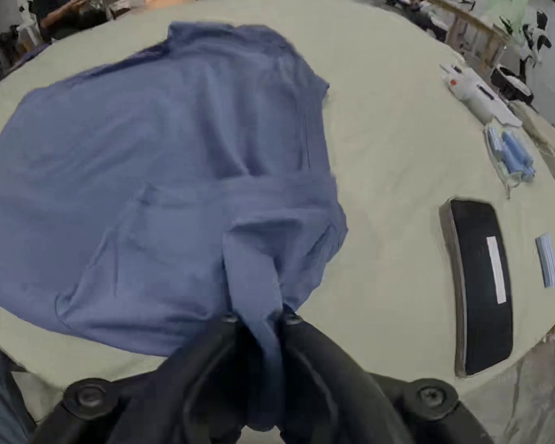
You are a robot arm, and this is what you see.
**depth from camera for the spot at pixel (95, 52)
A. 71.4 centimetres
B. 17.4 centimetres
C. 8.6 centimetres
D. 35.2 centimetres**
D. 35.2 centimetres

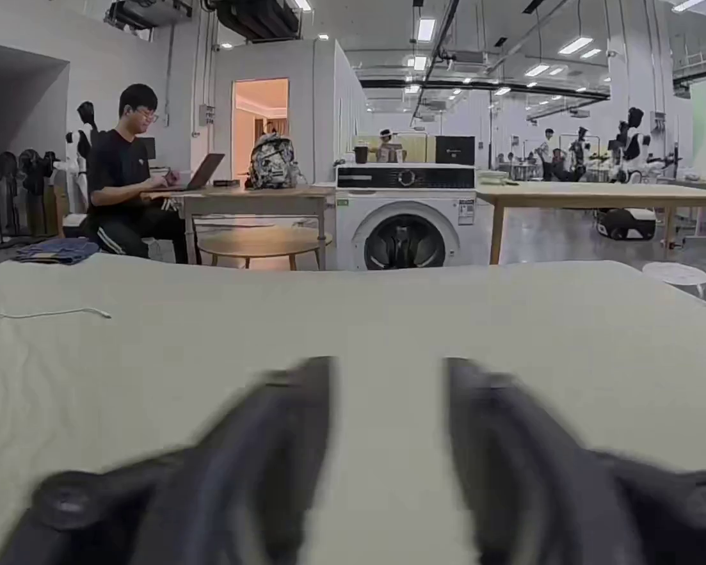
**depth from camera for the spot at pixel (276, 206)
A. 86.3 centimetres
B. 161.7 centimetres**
B. 161.7 centimetres

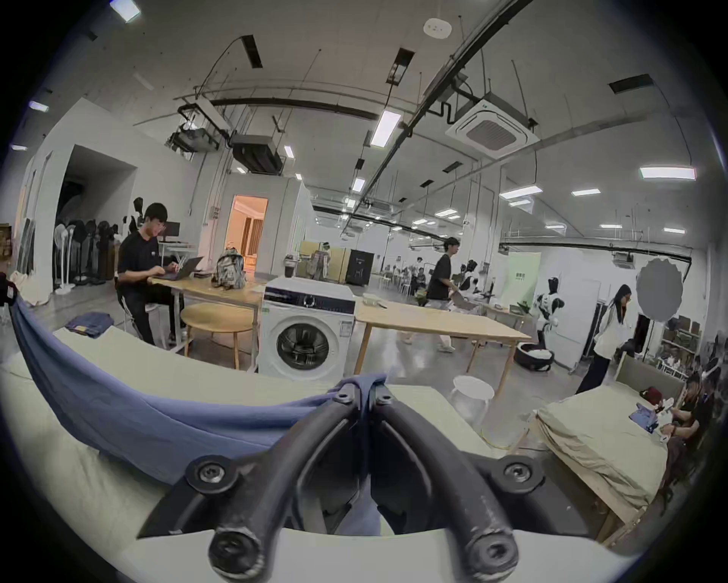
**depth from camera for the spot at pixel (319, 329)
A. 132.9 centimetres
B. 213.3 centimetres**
A. 132.9 centimetres

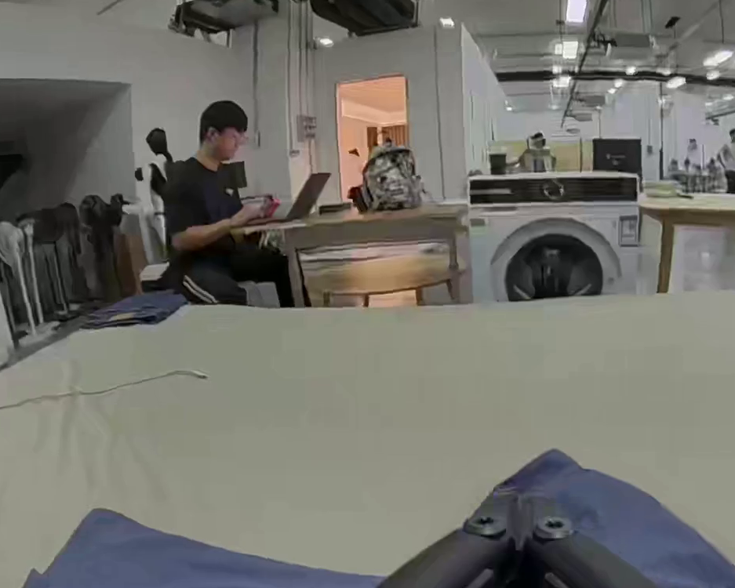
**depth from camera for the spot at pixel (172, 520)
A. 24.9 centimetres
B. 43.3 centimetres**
B. 43.3 centimetres

